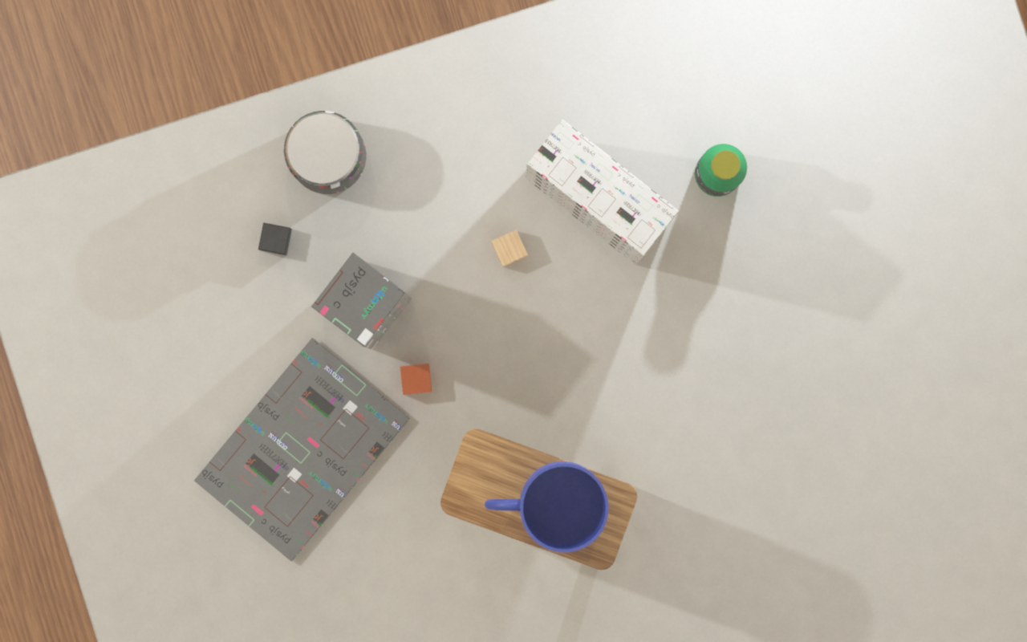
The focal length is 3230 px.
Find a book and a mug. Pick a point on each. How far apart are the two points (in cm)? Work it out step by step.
Book: pixel (302, 449), depth ≈ 353.7 cm
Mug: pixel (560, 506), depth ≈ 339.2 cm
Offset in the image plane ≈ 28.6 cm
Depth offset = 353.7 − 339.2 = 14.5 cm
Straight-line distance = √(offset in the image plane² + depth offset²) = √(28.6² + 14.5²) = 32.1 cm
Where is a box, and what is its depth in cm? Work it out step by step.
Pixel: (361, 302)
Edge pixels: (341, 328), (382, 275)
Span in the image = √((382 − 341)² + (328 − 275)²) = 67 px
Physical span ≈ 7.0 cm
Distance from the camera = focal length × physical span / span in the image = 3230 × 7.0 / 67 = 337.5 cm
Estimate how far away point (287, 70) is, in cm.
428.9
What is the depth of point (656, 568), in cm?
354.8
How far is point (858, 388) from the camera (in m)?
3.552
